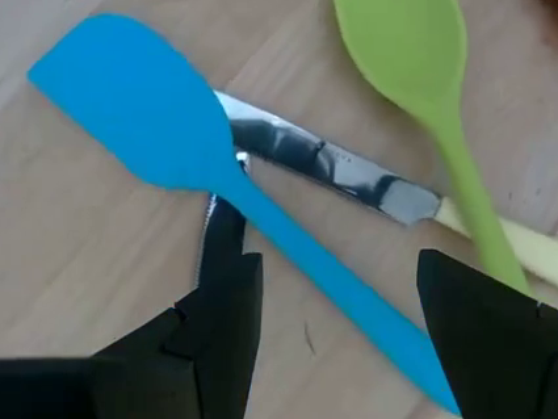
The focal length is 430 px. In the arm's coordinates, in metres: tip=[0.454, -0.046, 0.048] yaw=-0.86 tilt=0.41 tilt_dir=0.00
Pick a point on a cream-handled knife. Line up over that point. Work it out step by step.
Cream-handled knife: pixel (327, 172)
Spot straight below the gripper: (294, 240)
Error right in the picture ≈ 0.012 m
Error up in the picture ≈ 0.024 m
Picture right, in the arm's axes = (cos(yaw), sin(yaw)) = (cos(-0.86), sin(-0.86)) = (0.652, -0.758)
Picture up, in the arm's axes = (-sin(yaw), cos(yaw)) = (0.758, 0.652)
Move = error right · picture right + error up · picture up = 0.012 · (0.652, -0.758) + 0.024 · (0.758, 0.652) = (0.026, 0.007) m
Target = tip + move = (0.454, -0.046) + (0.026, 0.007) = (0.480, -0.039) m
Distance to move = √(0.026² + 0.007²) = 0.027 m
Lined up before the move (within 0.02 m)? 0.027 ≥ 0.02, so no
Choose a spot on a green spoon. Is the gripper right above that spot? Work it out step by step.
Green spoon: pixel (399, 29)
Spot straight below the gripper: (294, 240)
Error right in the picture ≈ 0.036 m
Error up in the picture ≈ 0.074 m
Picture right, in the arm's axes = (cos(yaw), sin(yaw)) = (cos(-0.86), sin(-0.86)) = (0.652, -0.758)
Picture up, in the arm's axes = (-sin(yaw), cos(yaw)) = (0.758, 0.652)
Move = error right · picture right + error up · picture up = 0.036 · (0.652, -0.758) + 0.074 · (0.758, 0.652) = (0.080, 0.021) m
Target = tip + move = (0.454, -0.046) + (0.080, 0.021) = (0.534, -0.025) m
Distance to move = √(0.080² + 0.021²) = 0.083 m
Lined up (within 0.02 m)? 0.083 ≥ 0.02, so no
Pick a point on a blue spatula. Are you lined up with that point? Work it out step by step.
Blue spatula: pixel (151, 122)
Spot straight below the gripper: (294, 240)
Error right in the picture ≈ -0.048 m
Error up in the picture ≈ 0.040 m
Picture right, in the arm's axes = (cos(yaw), sin(yaw)) = (cos(-0.86), sin(-0.86)) = (0.652, -0.758)
Picture up, in the arm's axes = (-sin(yaw), cos(yaw)) = (0.758, 0.652)
Move = error right · picture right + error up · picture up = -0.048 · (0.652, -0.758) + 0.040 · (0.758, 0.652) = (-0.001, 0.062) m
Target = tip + move = (0.454, -0.046) + (-0.001, 0.062) = (0.453, 0.016) m
Distance to move = √((-0.001)² + 0.062²) = 0.062 m
Lined up (within 0.02 m)? 0.062 ≥ 0.02, so no
